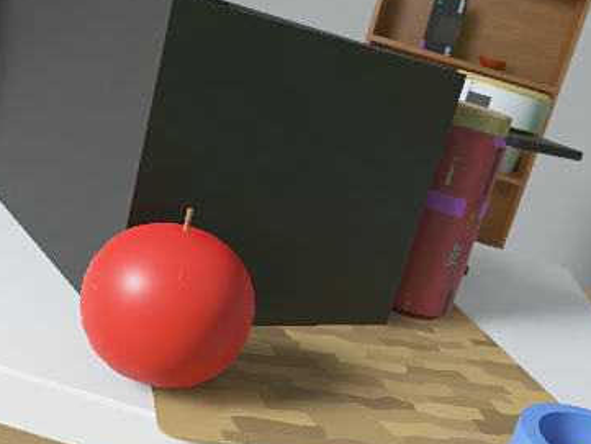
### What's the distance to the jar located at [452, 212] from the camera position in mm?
Roughly 548 millimeters.

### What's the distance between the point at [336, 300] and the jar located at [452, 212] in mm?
Roughly 105 millimeters.

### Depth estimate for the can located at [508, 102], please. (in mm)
Roughly 651 millimeters.

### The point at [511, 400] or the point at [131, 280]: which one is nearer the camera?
The point at [131, 280].

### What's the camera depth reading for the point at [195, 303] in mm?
Roughly 342 millimeters.

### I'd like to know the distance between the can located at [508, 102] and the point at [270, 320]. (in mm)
Roughly 292 millimeters.

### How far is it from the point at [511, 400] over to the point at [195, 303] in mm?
Roughly 226 millimeters.

